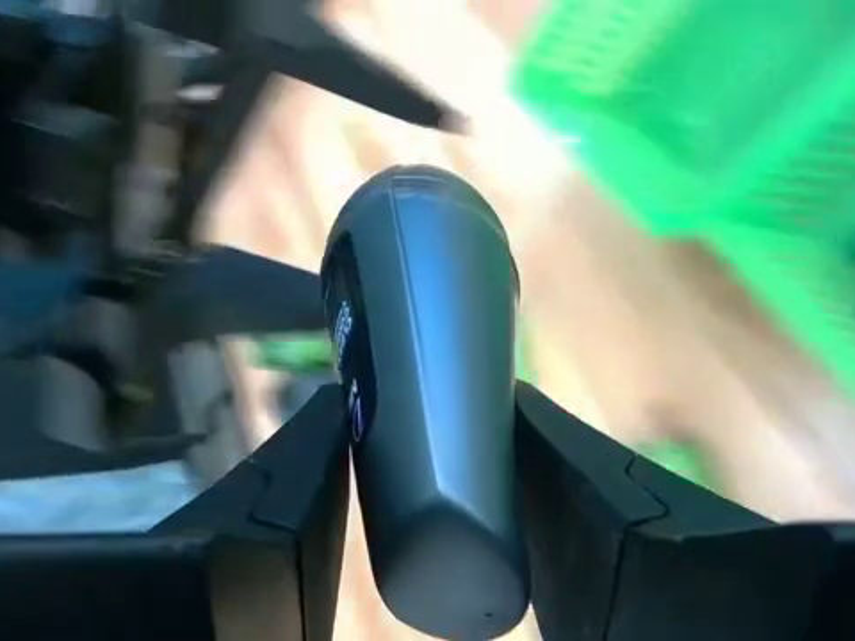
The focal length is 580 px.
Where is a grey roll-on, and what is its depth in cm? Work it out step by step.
Location: (419, 267)
Endpoints: (348, 405), (514, 399)
Size in pixels = sqrt((514 - 348)^2 + (405 - 399)^2) = 166 px
Real size: about 2.6 cm
Depth = focal length * real size / size in pixels = 580 * 2.6 / 166 = 9.1 cm
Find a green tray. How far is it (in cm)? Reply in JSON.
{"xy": [747, 109], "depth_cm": 23.3}
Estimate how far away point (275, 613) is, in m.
0.05
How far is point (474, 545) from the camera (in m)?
0.07
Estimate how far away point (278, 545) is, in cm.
5.6
